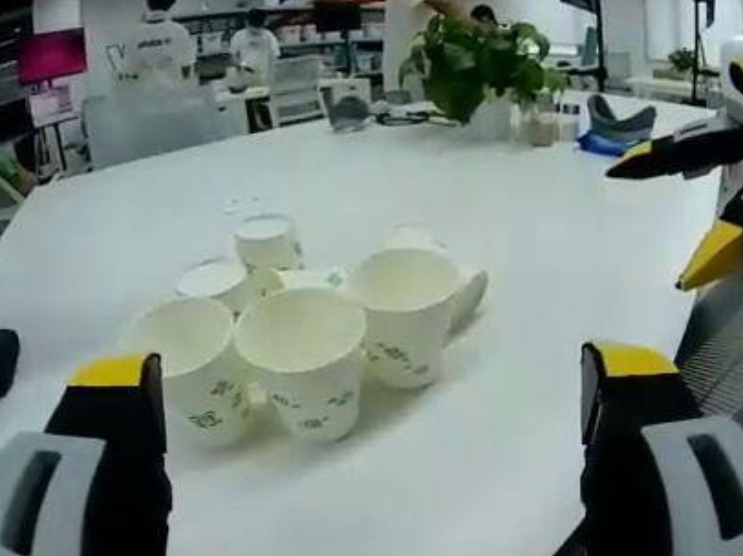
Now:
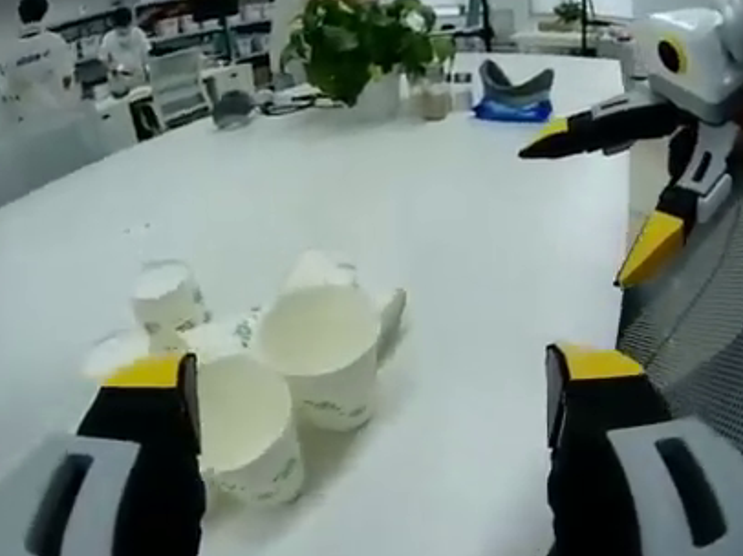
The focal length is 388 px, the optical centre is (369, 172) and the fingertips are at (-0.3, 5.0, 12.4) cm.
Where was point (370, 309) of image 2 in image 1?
[454, 269]
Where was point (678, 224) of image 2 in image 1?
[738, 231]
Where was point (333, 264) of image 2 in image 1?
[428, 238]
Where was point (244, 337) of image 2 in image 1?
[334, 283]
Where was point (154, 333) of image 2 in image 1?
[251, 272]
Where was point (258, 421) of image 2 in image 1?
[329, 340]
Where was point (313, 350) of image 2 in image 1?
[397, 293]
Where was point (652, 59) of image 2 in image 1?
[726, 82]
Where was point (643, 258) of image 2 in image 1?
[704, 262]
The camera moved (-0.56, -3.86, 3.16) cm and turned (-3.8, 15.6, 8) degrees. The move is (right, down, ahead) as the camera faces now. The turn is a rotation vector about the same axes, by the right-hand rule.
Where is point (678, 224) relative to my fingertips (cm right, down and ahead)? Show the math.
Same point in image 1: (738, 231)
Lens distortion: too large to triangulate
Depth ≈ 16.6 cm
Right of the camera ≈ 17.4 cm
Down from the camera ≈ 2.9 cm
Offset = (right, down, depth) - fingertips = (17.4, 2.9, 16.6) - (-0.3, 5.0, 12.4) = (17.7, -2.1, 4.2) cm
Between the fingers? no
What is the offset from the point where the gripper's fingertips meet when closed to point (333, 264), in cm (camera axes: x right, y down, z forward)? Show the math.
Same point in image 1: (428, 238)
Lens distortion: small
Without the rotation = (428, 238) rotated by (3.8, -15.6, -8) degrees = (329, 210)
Disparity in y = 210 - 264 = -54 px
Pixels from centre = 210 - 172 = 38 px
Depth = (focal length · move down - pixels from centre · move ahead) / disparity = (388 · (-3.86) - 38 · 3.16) / (-54) = (-1497.68 - 120.08) / (-54) = -1617.76 / (-54) = 30.0 cm
Right of the camera = (x - centre x) · depth / focal length = (333 - 369) · 30.0 / 388 = -2.8 cm
Down from the camera = (y - centre y) · depth / focal length = (264 - 172) · 30.0 / 388 = 7.1 cm
Offset = (right, down, depth) - fingertips = (-2.8, 7.1, 30.0) - (-0.3, 5.0, 12.4) = (-2.5, 2.1, 17.6) cm
Between the fingers? no
